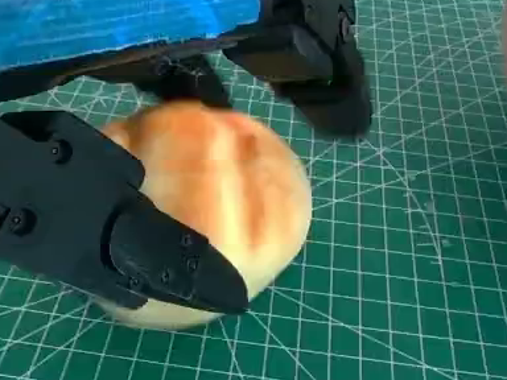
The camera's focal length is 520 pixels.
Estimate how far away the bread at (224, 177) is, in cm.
15.0
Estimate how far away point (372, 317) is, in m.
0.166
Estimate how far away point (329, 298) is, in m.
0.169
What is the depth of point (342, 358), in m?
0.156
